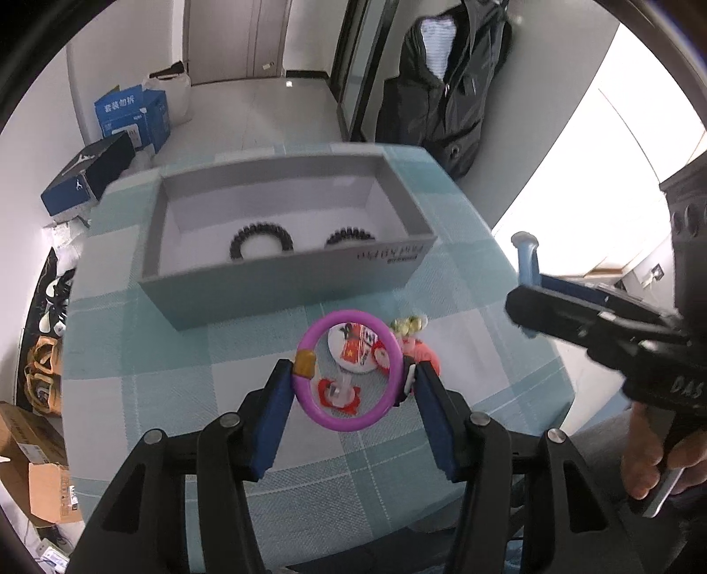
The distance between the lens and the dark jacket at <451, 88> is 340 mm.
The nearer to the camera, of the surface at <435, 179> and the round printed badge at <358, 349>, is the round printed badge at <358, 349>.
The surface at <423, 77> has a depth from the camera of 316 mm.
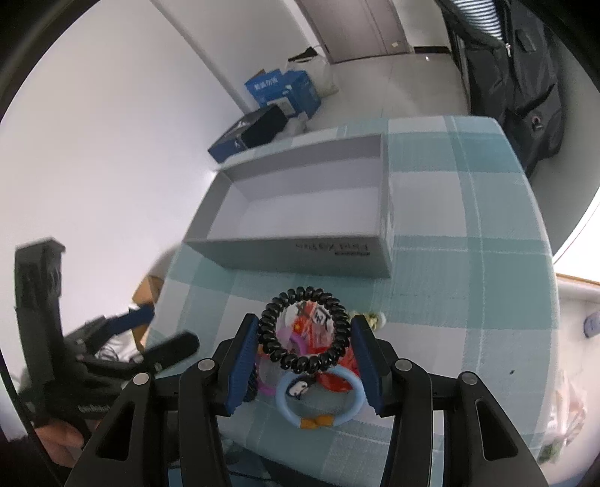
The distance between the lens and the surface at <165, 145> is 796 mm.
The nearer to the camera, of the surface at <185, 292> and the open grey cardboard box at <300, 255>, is the open grey cardboard box at <300, 255>.
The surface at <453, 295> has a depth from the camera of 138 mm.
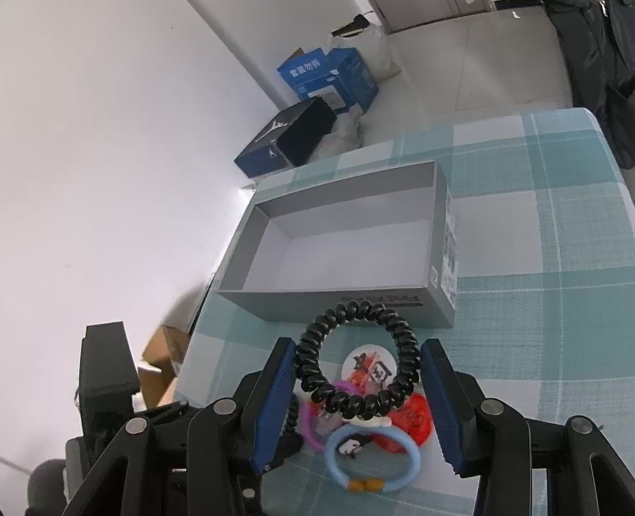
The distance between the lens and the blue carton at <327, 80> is 1214 mm.
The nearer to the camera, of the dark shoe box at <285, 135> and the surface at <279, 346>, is the surface at <279, 346>.
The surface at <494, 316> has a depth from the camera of 174 mm.
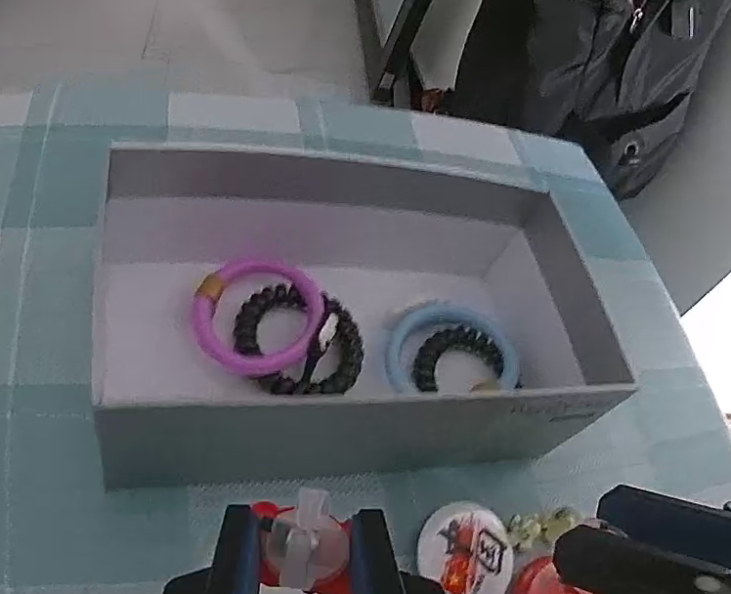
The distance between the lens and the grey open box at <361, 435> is 175 mm.
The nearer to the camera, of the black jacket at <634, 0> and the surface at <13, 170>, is the surface at <13, 170>.
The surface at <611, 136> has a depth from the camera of 488 mm.
